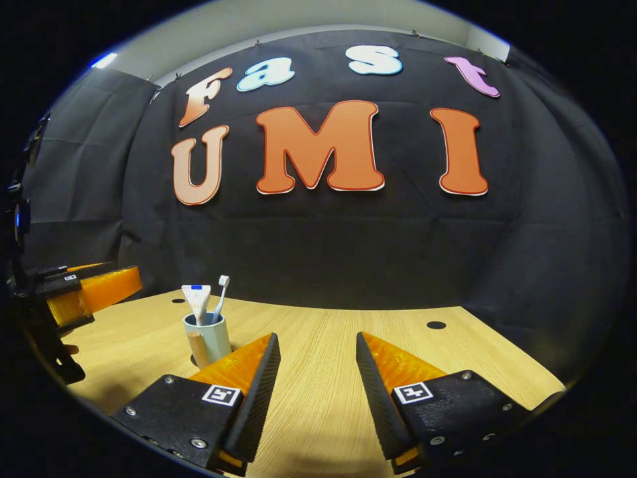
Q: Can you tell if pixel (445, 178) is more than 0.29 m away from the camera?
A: yes
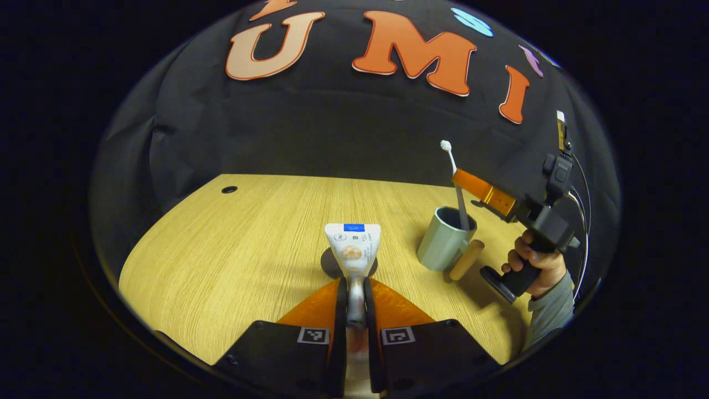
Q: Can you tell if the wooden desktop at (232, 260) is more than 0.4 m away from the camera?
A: no
